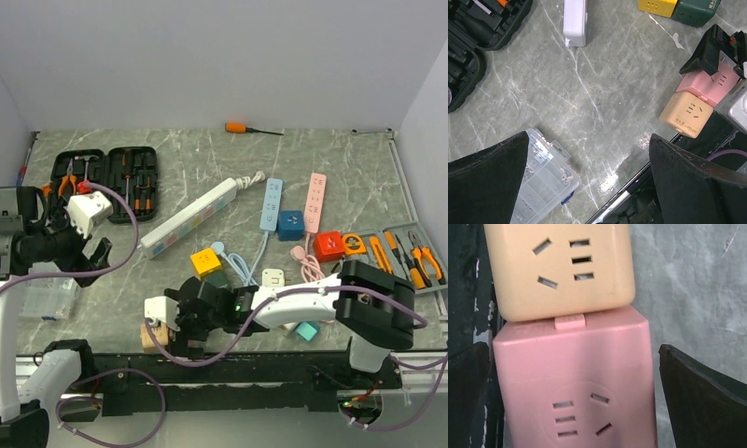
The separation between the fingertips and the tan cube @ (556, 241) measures 0.06 m.
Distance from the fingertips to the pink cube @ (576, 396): 0.04 m.
